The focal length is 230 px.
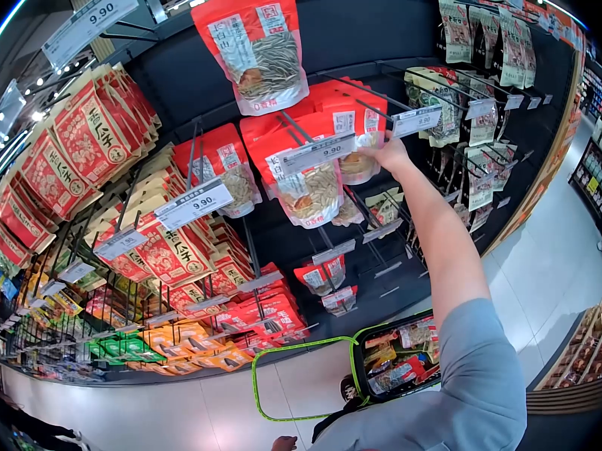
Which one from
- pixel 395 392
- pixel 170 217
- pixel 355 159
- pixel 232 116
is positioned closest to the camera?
pixel 170 217

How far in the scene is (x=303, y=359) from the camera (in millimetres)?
1155

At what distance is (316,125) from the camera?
406 mm

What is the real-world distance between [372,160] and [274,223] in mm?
625

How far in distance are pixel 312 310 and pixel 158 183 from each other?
43.44 inches

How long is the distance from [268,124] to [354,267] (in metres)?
1.066

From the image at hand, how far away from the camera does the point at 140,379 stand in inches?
41.86

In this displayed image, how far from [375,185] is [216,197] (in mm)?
818

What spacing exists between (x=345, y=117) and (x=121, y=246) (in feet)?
1.613

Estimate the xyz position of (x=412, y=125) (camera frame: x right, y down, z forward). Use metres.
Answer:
(0.168, -0.151, 0.297)

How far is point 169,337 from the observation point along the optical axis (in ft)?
2.645

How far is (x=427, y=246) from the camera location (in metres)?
0.336

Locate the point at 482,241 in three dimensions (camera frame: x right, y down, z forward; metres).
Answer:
(0.975, 0.082, 0.958)

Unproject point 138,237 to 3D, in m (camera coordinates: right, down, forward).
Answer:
(-0.237, 0.017, 0.279)

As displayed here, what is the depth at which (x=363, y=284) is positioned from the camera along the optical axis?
4.375ft

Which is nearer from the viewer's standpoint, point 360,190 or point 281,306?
point 281,306

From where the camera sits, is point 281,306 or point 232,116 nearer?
point 232,116

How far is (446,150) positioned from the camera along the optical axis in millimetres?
785

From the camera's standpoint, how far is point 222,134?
487 mm

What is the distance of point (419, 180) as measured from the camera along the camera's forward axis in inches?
14.92

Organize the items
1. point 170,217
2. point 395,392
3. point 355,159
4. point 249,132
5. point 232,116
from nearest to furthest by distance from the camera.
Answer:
point 170,217 → point 249,132 → point 355,159 → point 232,116 → point 395,392

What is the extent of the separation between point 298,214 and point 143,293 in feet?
2.594
